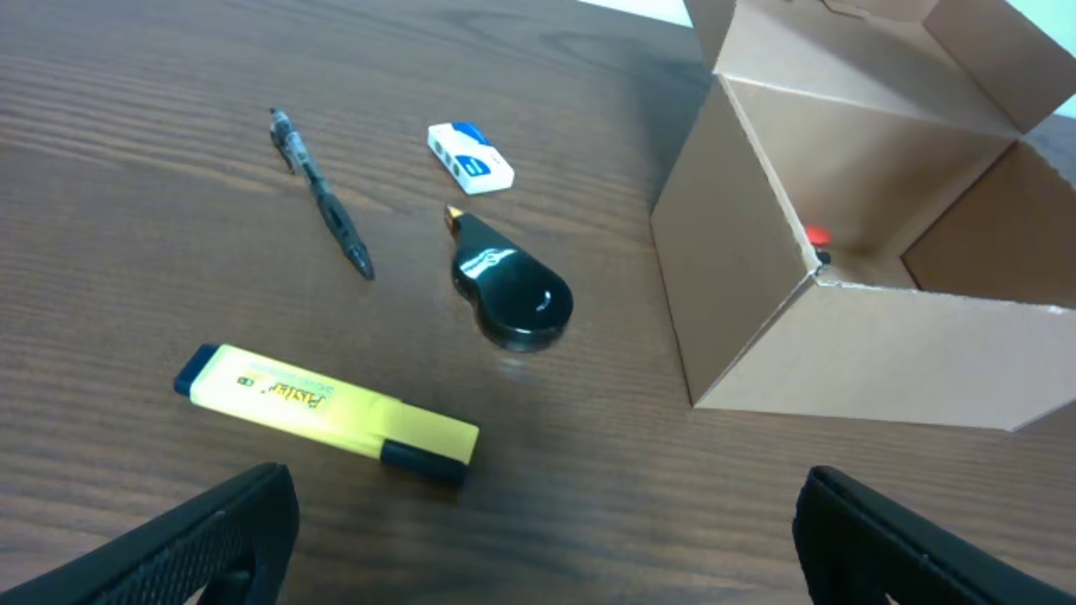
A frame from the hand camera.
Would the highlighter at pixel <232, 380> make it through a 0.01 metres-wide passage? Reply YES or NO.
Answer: NO
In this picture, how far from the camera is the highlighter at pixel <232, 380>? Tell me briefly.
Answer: Around 0.206 metres.
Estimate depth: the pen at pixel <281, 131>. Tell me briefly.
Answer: It's 0.309 metres away.
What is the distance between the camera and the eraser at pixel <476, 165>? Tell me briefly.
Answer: I'd estimate 0.315 metres.
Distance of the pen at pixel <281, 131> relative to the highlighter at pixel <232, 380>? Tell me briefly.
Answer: Somewhere around 0.167 metres.
